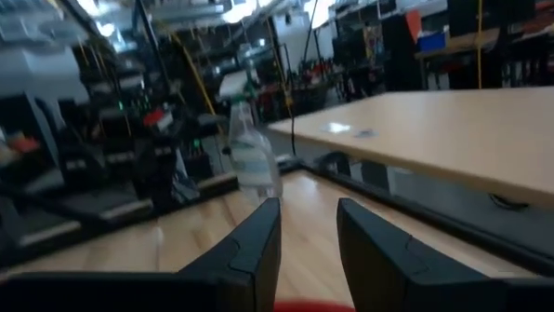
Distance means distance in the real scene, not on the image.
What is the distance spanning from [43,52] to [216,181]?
4.15 m

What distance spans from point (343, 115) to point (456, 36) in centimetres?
204.6

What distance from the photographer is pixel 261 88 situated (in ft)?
15.17

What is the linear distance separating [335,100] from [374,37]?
100.4cm

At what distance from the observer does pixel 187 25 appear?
4.24m

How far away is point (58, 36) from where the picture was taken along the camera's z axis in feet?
12.00

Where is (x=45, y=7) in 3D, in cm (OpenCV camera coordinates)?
(-277.0, -176.3, 356.0)

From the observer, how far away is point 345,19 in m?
4.34

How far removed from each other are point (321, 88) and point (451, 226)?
4.30m

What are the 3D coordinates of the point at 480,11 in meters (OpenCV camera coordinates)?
(1.563, -1.109, 2.305)

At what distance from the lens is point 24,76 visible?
3584 millimetres

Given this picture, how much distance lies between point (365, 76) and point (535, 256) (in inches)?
166.38

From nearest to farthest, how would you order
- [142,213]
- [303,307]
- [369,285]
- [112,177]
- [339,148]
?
1. [369,285]
2. [303,307]
3. [112,177]
4. [142,213]
5. [339,148]

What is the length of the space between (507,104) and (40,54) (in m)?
4.62

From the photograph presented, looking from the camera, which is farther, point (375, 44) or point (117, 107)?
point (375, 44)

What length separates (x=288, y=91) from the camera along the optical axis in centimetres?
455.8

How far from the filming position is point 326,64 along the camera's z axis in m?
4.53

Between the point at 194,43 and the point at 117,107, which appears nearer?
the point at 117,107

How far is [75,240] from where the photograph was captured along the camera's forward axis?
0.63 meters

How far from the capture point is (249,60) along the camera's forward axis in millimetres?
4533

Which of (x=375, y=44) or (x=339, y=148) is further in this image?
(x=375, y=44)

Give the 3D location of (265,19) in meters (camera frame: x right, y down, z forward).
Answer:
(-0.175, -2.036, 4.489)

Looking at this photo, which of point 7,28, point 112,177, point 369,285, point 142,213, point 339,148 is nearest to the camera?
point 369,285
